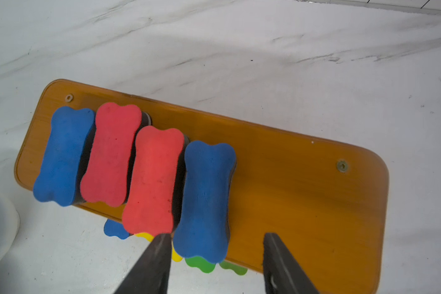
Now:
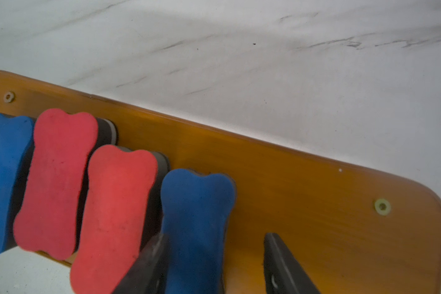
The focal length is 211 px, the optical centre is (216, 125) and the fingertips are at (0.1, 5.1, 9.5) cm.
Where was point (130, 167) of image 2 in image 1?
[165, 140]
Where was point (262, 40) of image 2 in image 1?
[258, 57]
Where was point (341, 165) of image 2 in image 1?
[313, 138]
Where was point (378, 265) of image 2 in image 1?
[340, 207]
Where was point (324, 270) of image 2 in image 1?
[302, 212]
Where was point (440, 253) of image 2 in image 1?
[383, 197]
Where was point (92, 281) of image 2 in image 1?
[139, 220]
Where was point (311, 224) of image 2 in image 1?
[292, 180]
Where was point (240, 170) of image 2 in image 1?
[240, 145]
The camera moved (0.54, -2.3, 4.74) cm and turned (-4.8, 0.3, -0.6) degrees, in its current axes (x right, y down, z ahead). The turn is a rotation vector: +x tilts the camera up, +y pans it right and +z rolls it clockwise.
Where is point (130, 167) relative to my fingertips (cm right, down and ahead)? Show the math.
In image 1: (165, 140)
Lens distortion: small
Corrected for the turn = (165, 140) rotated by (4.8, -0.3, 0.6) degrees = (164, 122)
Parallax in y = 122 − 167 = -45 px
Pixels from centre = 122 − 125 = -3 px
Depth = (focal length × move down − pixels from centre × move ahead) / parallax = (211 × (-2.3) − (-3) × 4.74) / (-45) = (-485.3 − (-14.22)) / (-45) = -471.08 / (-45) = 10.5 cm
Right of the camera = (x − centre x) × depth / focal length = (130 − 216) × 10.5 / 211 = -4.3 cm
Down from the camera = (y − centre y) × depth / focal length = (167 − 125) × 10.5 / 211 = 2.1 cm
Offset = (right, down, depth) − fingertips = (-4.3, 2.1, 10.5) − (0.1, 5.1, 9.5) = (-4.4, -3.0, 1.0) cm
If I closed now, would that point be between the fingertips? no
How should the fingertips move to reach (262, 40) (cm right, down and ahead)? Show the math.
In image 1: (258, 57)
Lens distortion: small
Corrected for the turn = (258, 57) rotated by (4.8, -0.3, 0.6) degrees = (259, 37)
Parallax in x = 259 − 262 = -3 px, too small to triangulate
Depth by eye ≈ 28.6 cm
Right of the camera ≈ 6.2 cm
Down from the camera ≈ -10.7 cm
Offset = (right, down, depth) − fingertips = (6.2, -10.7, 28.6) − (0.1, 5.1, 9.5) = (6.1, -15.8, 19.1) cm
If I closed now, would that point be between the fingertips? no
